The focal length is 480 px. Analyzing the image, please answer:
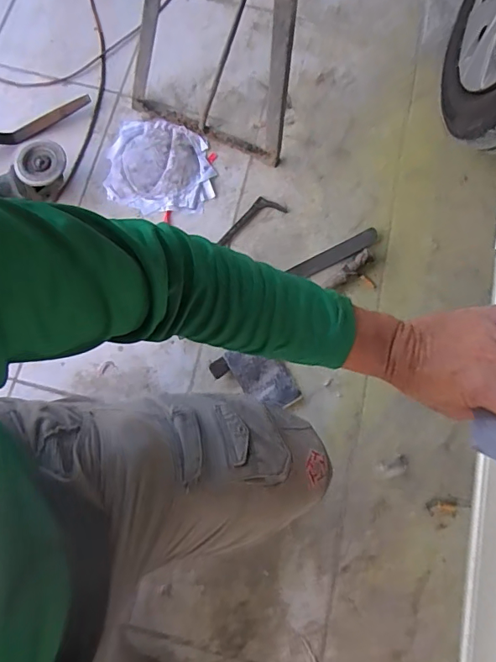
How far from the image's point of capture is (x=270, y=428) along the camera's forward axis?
62.8cm

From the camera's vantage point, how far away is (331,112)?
99.7 cm

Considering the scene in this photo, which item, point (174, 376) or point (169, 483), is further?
point (174, 376)

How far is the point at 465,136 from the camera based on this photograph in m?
0.859

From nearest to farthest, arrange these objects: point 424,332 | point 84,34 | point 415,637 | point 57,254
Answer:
point 57,254, point 424,332, point 415,637, point 84,34

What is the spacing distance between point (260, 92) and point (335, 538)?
878 millimetres

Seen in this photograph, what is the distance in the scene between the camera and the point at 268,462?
0.605m

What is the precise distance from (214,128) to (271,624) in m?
0.898

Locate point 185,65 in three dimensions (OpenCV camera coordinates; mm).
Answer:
(-142, -599, 992)

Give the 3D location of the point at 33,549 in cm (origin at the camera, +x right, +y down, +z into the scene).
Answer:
(-17.1, 16.8, 39.7)

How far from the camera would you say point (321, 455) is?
2.203 ft

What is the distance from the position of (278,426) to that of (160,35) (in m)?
0.928

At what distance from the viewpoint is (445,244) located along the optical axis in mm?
966

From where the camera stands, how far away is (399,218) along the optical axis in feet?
3.155

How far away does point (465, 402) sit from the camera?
0.427 meters

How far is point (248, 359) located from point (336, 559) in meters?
0.347

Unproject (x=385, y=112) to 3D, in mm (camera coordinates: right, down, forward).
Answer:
(300, -482, 1014)

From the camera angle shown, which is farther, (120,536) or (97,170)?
(97,170)

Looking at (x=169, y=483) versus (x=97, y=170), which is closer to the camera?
(x=169, y=483)

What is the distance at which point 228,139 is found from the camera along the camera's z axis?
0.960 meters

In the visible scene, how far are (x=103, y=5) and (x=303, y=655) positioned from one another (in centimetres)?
146.6

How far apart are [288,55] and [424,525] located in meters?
0.804

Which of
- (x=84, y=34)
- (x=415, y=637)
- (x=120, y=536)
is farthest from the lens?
(x=84, y=34)
